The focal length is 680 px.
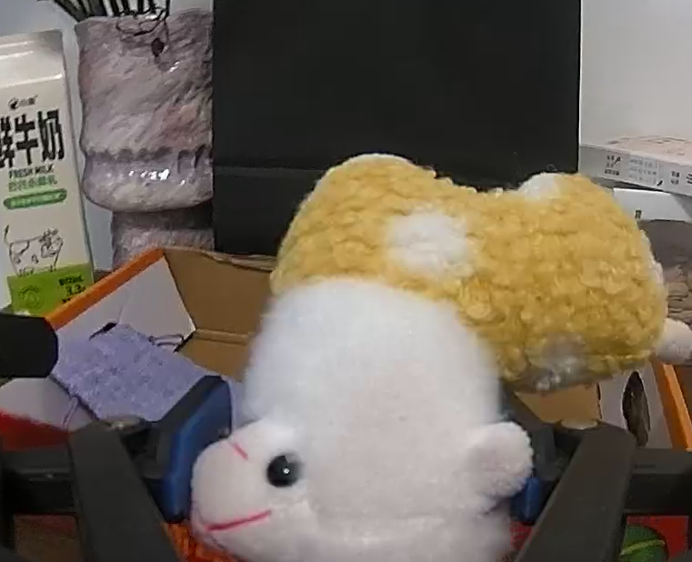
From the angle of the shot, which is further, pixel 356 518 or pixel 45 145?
pixel 45 145

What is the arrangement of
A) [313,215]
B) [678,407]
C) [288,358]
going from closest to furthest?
[288,358] → [313,215] → [678,407]

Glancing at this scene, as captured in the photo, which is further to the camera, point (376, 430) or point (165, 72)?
point (165, 72)

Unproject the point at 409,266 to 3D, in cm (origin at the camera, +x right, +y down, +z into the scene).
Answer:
(1.2, -0.3, 13.1)

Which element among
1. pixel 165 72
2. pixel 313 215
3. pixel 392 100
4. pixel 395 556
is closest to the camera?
pixel 395 556

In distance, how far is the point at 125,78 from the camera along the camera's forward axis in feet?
1.472

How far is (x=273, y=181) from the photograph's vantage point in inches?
18.15

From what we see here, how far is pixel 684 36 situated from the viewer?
0.444 m

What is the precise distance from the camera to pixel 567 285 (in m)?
0.133

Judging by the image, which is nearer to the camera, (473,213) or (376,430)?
(376,430)

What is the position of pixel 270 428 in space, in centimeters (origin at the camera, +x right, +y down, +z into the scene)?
(-1.2, 2.4, 10.7)

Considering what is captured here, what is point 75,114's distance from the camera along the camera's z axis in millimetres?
491

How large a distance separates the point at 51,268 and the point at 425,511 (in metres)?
0.469

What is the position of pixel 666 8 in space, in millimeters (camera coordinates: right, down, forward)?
(243, -202, 440)

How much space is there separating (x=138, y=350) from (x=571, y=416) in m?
0.256

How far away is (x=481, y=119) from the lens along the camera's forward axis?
399 millimetres

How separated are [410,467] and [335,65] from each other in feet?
1.189

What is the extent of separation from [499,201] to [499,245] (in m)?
0.015

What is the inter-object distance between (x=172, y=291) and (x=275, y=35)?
0.194 metres

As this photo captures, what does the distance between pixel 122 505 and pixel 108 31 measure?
1.441 feet

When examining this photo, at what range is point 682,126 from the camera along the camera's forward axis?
46.9cm

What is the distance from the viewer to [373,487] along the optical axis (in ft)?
0.329

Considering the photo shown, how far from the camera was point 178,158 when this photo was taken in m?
0.476
